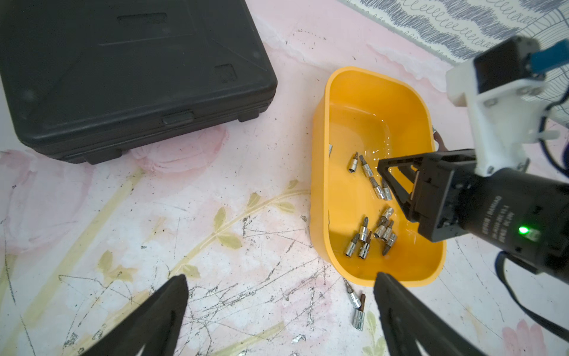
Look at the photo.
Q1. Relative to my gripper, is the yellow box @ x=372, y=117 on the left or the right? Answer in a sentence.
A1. Relative to the end effector, the yellow box @ x=372, y=117 falls on the right.

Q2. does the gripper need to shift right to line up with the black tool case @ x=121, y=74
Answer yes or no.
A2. no

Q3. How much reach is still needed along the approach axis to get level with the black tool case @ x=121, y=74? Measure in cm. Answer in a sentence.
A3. The approach-axis offset between the TCP and the black tool case @ x=121, y=74 is 13.5 centimetres.

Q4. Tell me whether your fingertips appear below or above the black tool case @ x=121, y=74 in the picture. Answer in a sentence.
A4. In the picture, the fingertips are below the black tool case @ x=121, y=74.

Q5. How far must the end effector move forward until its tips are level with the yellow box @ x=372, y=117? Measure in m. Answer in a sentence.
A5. Moving straight along its axis, the tool tip reaches the level of the yellow box @ x=372, y=117 after 0.270 metres.

